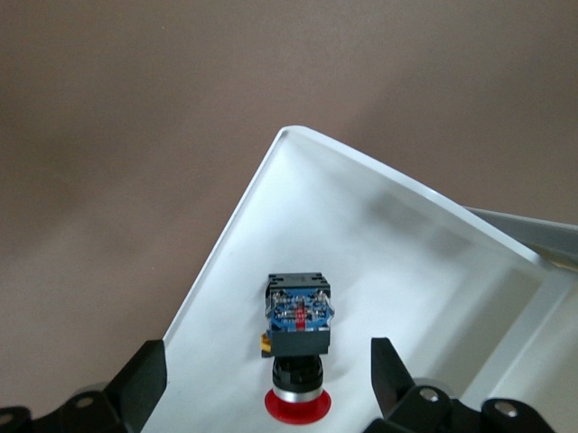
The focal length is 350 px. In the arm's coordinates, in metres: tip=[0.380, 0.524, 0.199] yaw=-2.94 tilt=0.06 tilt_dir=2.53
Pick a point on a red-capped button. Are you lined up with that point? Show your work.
Red-capped button: at (299, 338)
Spot straight below the gripper: (268, 326)
Offset right in the image ≈ 0.016 m
Offset up in the image ≈ -0.006 m
Image right, in the arm's axes = (cos(yaw), sin(yaw)) = (cos(-2.94), sin(-2.94)) = (-0.980, -0.200)
Image up, in the arm's axes = (-sin(yaw), cos(yaw)) = (0.200, -0.980)
Move = offset right × image right + offset up × image up = 0.016 × (-0.980, -0.200) + (-0.006) × (0.200, -0.980) = (-0.017, 0.003) m
Target = tip + move = (0.380, 0.524) + (-0.017, 0.003) = (0.363, 0.527) m
Length of the move = √((-0.017)² + 0.003²) = 0.017 m
Lined up (within 0.02 m)? 0.017 < 0.02, so yes
